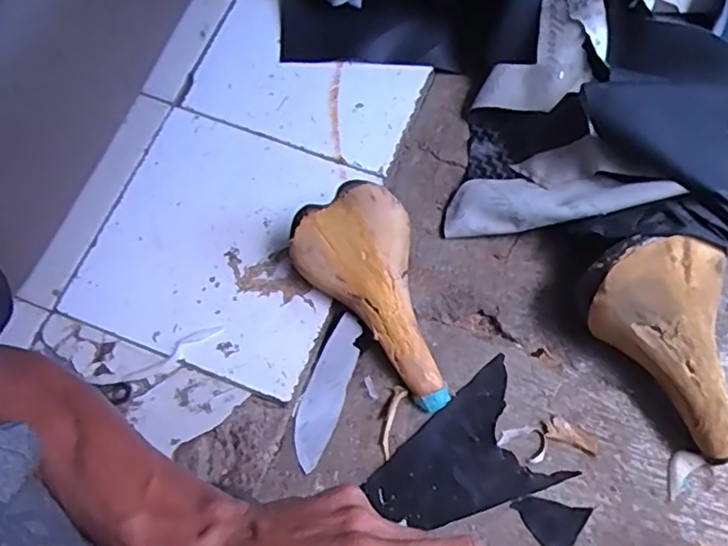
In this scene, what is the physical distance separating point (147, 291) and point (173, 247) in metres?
0.060

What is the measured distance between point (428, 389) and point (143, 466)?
363 millimetres

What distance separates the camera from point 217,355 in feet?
2.182

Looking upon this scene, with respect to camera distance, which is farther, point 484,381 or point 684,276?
point 484,381

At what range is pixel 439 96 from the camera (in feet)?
2.618

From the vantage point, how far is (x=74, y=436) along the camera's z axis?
12.83 inches

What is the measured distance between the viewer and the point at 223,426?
2.121 feet

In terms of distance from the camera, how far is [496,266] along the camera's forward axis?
71.2 centimetres

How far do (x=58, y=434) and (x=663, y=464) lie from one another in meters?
0.579

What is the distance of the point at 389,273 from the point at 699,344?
31.9 cm

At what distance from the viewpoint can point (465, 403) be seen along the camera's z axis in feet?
2.136

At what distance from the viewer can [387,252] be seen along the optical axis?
0.640 metres

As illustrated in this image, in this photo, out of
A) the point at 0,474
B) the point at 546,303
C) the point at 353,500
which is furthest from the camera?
the point at 546,303

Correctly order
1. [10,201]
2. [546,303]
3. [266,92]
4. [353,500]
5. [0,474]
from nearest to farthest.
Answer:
[0,474] → [353,500] → [10,201] → [546,303] → [266,92]

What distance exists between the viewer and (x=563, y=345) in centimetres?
67.7

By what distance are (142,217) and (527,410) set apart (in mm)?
498

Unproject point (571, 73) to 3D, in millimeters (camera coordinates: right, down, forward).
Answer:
(248, -238, 714)

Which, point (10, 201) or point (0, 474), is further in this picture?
point (10, 201)

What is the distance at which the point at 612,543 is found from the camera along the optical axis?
60.3cm

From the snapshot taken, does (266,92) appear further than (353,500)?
Yes

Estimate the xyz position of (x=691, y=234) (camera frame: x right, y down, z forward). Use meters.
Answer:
(0.331, -0.039, 0.604)

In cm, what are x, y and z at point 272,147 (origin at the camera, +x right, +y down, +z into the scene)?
(-11.5, -15.8, 75.3)

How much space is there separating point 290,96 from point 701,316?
54.7 centimetres
